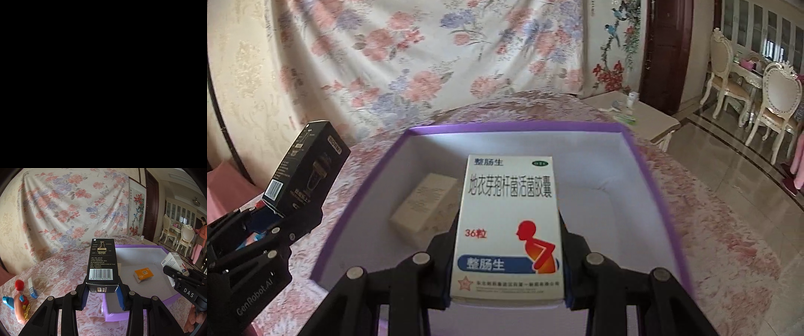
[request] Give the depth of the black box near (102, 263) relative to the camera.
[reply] Seen from the camera, the black box near (102, 263) lies at a depth of 0.101 m.
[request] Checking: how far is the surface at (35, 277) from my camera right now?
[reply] The distance between the lens and the surface at (35, 277) is 0.310 m.
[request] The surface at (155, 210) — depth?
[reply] Along the camera's viewing axis, the surface at (155, 210) is 1.697 m out.
